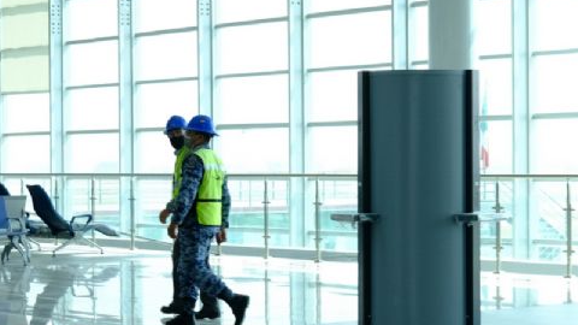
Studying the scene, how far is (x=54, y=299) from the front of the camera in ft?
44.9

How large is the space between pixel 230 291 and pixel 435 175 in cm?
270

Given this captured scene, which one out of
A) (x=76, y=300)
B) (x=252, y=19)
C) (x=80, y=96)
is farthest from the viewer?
(x=80, y=96)

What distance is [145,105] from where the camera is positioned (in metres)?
28.0

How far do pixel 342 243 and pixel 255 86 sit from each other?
511 centimetres

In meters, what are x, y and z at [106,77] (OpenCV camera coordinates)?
(-3.56, -1.66, 29.02)

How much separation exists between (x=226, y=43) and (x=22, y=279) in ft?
34.4

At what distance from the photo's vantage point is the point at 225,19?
2594 centimetres

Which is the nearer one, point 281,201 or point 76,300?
point 76,300

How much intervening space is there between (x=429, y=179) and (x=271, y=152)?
17.0 metres

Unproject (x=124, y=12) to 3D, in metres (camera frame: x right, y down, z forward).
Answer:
(-3.10, -2.83, 28.11)

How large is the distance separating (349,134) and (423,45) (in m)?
2.23

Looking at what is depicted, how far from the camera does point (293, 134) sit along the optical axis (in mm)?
24600

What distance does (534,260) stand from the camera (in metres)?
19.0

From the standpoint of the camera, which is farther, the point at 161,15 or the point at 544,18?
the point at 161,15

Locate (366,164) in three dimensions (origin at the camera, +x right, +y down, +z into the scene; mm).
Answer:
(464, 11, 8838)

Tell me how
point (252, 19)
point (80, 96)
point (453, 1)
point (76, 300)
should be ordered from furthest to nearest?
point (80, 96) > point (252, 19) > point (453, 1) > point (76, 300)

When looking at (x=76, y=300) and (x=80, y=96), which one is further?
(x=80, y=96)

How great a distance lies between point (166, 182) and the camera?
26.8 m

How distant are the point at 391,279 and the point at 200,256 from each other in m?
2.55

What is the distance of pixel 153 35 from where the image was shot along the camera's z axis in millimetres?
27730

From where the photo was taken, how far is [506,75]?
21773 mm

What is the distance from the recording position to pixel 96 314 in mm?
12047
